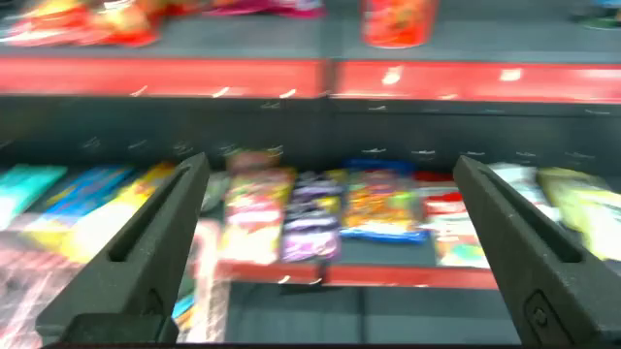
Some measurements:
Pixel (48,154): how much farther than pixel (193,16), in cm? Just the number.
36.9
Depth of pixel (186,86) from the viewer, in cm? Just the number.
35.8
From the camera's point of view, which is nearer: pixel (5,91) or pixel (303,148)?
pixel (5,91)
